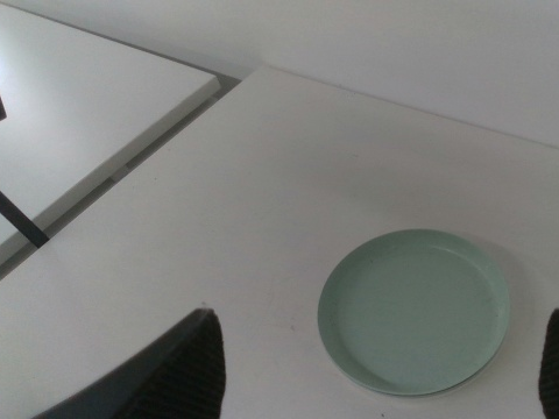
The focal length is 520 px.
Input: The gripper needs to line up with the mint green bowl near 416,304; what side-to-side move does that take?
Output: 2in to the right or so.
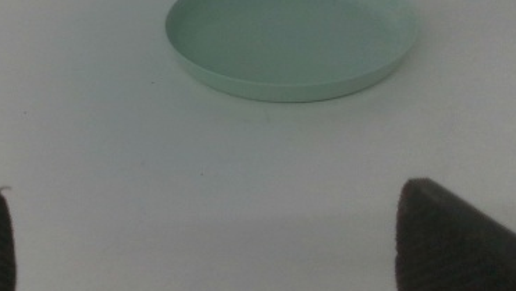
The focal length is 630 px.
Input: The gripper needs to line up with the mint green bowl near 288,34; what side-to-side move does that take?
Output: 3in to the right or so.
